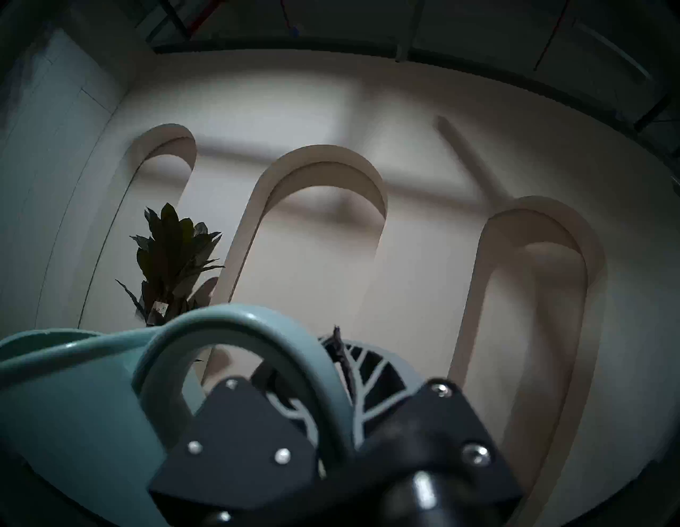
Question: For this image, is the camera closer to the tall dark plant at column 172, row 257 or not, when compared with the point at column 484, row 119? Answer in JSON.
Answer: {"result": true}

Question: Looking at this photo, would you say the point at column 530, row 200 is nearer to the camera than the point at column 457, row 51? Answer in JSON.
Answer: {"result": true}

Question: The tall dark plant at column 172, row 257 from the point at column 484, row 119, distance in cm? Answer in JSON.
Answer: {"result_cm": 192}

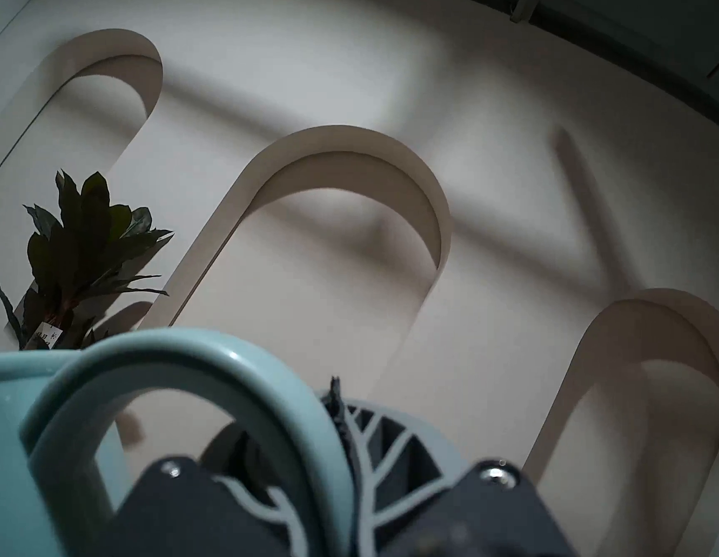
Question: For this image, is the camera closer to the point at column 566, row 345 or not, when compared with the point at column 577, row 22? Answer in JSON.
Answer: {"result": true}

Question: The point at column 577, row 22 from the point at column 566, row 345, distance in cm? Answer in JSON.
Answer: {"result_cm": 139}

